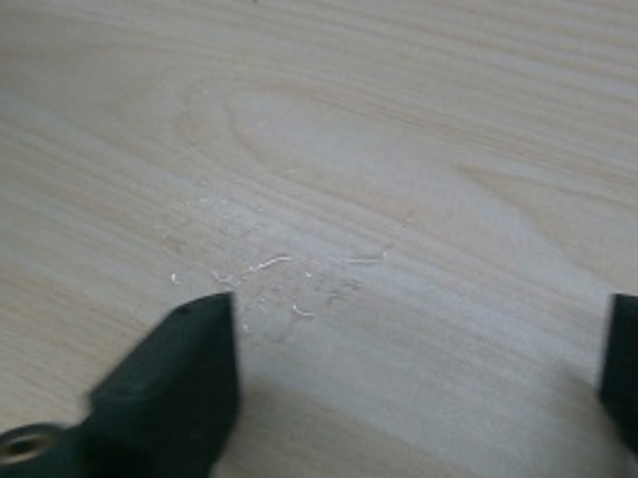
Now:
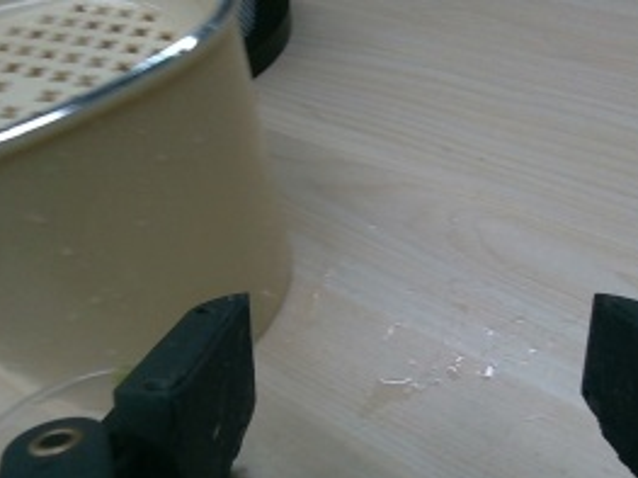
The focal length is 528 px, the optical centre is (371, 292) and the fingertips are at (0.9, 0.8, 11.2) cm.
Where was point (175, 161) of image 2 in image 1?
out of view
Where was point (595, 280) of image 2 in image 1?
[421, 181]
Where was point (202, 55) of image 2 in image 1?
out of view
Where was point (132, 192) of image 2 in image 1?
out of view
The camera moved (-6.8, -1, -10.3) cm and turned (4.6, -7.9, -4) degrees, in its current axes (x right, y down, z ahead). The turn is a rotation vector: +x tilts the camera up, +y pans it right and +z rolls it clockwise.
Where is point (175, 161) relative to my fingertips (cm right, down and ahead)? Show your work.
Match in image 1: out of view, so can't triangulate
Depth by eye ~ 14.6 cm
Right of the camera = (x - centre x) * depth / focal length = (175 - 371) * 14.6 / 528 = -5.4 cm
Down from the camera = (y - centre y) * depth / focal length = (161 - 292) * 14.6 / 528 = -3.6 cm
Offset = (right, down, depth) - fingertips = (-5.4, -3.6, 14.6) - (0.9, 0.8, 11.2) = (-6.3, -4.4, 3.4) cm
Between the fingers? no
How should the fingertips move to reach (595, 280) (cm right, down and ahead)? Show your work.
Match in image 1: (421, 181)
Lens distortion: small
Corrected for the turn = (421, 181) rotated by (-4.6, 7.9, 4) degrees = (501, 229)
Parallax in x = 501 - 595 = -94 px
Pixels from centre = 501 - 371 = 130 px
Depth = (focal length * move right - pixels from centre * move ahead) / parallax = (528 * (-6.8) - 130 * (-10.3)) / (-94) = (-3590.4 - (-1339)) / (-94) = -2251.4 / (-94) = 24.0 cm
Right of the camera = (x - centre x) * depth / focal length = (595 - 371) * 24.0 / 528 = 10.2 cm
Down from the camera = (y - centre y) * depth / focal length = (280 - 292) * 24.0 / 528 = -0.5 cm
Offset = (right, down, depth) - fingertips = (10.2, -0.5, 24.0) - (0.9, 0.8, 11.2) = (9.3, -1.3, 12.8) cm
Between the fingers? no
